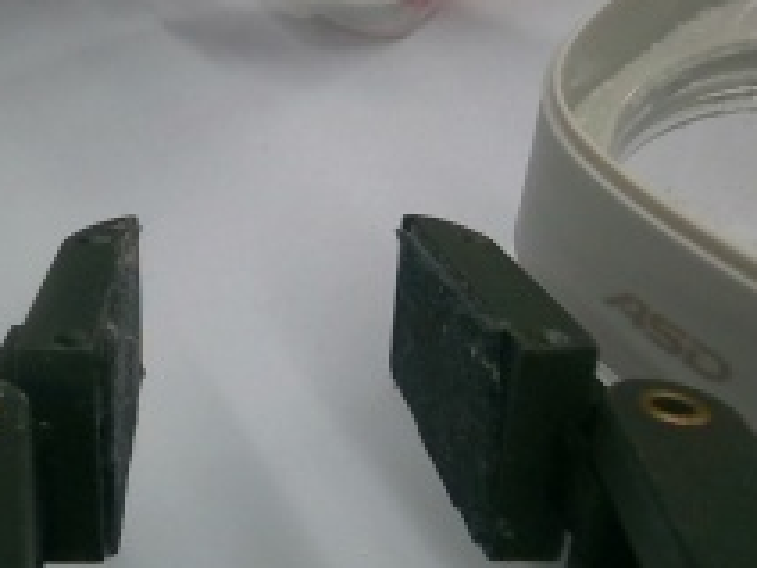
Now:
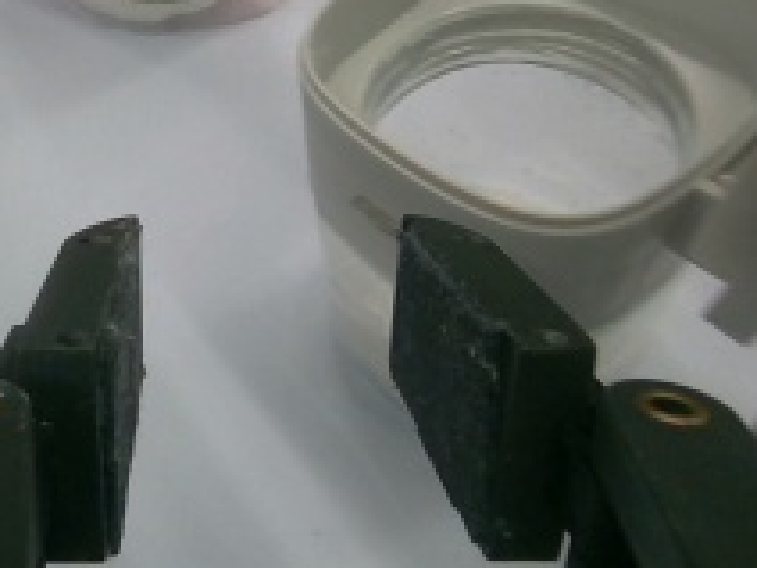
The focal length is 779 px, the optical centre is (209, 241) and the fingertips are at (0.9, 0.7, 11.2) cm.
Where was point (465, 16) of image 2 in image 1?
[740, 49]
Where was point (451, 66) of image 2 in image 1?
[710, 111]
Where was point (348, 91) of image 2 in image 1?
[594, 124]
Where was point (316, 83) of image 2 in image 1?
[561, 110]
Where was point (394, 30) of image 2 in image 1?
[641, 64]
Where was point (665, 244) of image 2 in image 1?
out of view
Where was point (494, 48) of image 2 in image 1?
out of view
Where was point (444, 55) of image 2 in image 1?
[702, 98]
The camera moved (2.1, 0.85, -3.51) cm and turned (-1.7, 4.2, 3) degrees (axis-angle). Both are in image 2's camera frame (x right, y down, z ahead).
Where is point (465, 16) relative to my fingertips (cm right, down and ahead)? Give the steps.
Match in image 1: (740, 49)
Lens distortion: small
Corrected for the turn = (740, 49) rotated by (1.7, -4.2, -3) degrees = (653, 8)
Shift in x = 653 − 465 = 188 px
Pixels from centre = 653 − 209 = 444 px
Depth = (focal length × move right − pixels from centre × move ahead) ÷ shift = (779 × 2.1 − 444 × (-3.51)) ÷ 188 = (1635.9 − (-1558.44)) ÷ 188 = 3194.34 ÷ 188 = 17.0 cm
Right of the camera = (x − centre x) × depth ÷ focal length = (465 − 209) × 17.0 ÷ 779 = 5.6 cm
Down from the camera = (y − centre y) × depth ÷ focal length = (16 − 241) × 17.0 ÷ 779 = -4.9 cm
From the fingertips = (right, down, depth) − fingertips = (5.6, -4.9, 17.0) − (0.9, 0.7, 11.2) = (4.7, -5.6, 5.8) cm
If I closed now, would that point be between the fingertips? no
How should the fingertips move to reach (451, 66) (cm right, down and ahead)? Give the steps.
Match in image 1: (710, 111)
Lens distortion: small
Corrected for the turn = (710, 111) rotated by (1.7, -4.2, -3) degrees = (628, 69)
Shift in x = 628 − 451 = 177 px
Pixels from centre = 628 − 209 = 419 px
Depth = (focal length × move right − pixels from centre × move ahead) ÷ shift = (779 × 2.1 − 419 × (-3.51)) ÷ 177 = (1635.9 − (-1470.69)) ÷ 177 = 3106.59 ÷ 177 = 17.6 cm
Right of the camera = (x − centre x) × depth ÷ focal length = (451 − 209) × 17.6 ÷ 779 = 5.5 cm
Down from the camera = (y − centre y) × depth ÷ focal length = (66 − 241) × 17.6 ÷ 779 = -4.0 cm
From the fingertips = (right, down, depth) − fingertips = (5.5, -4.0, 17.6) − (0.9, 0.7, 11.2) = (4.6, -4.7, 6.4) cm
If I closed now, would that point be between the fingertips? no
